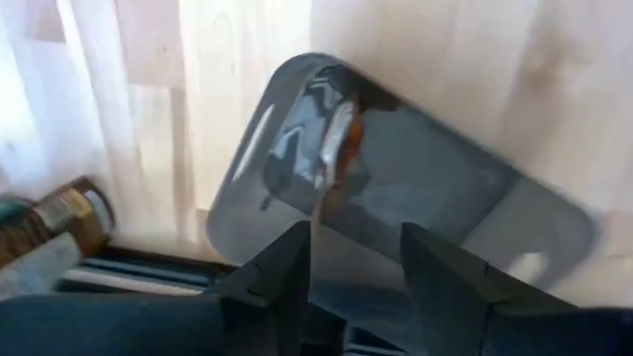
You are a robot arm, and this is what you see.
camera-to-pixel [408, 154] distance (metres): 0.249
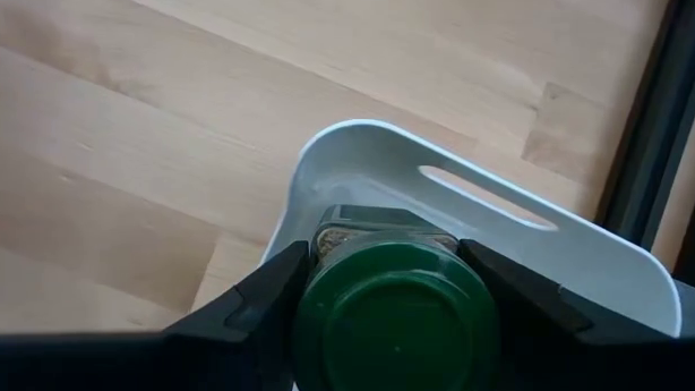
camera-to-pixel [325, 163] distance (metres): 0.191
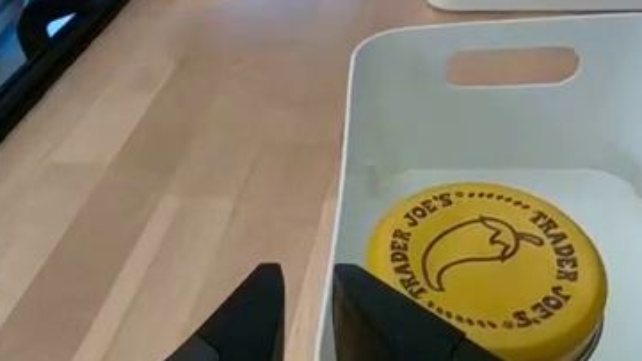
camera-to-pixel [187, 118] distance (metres): 0.384
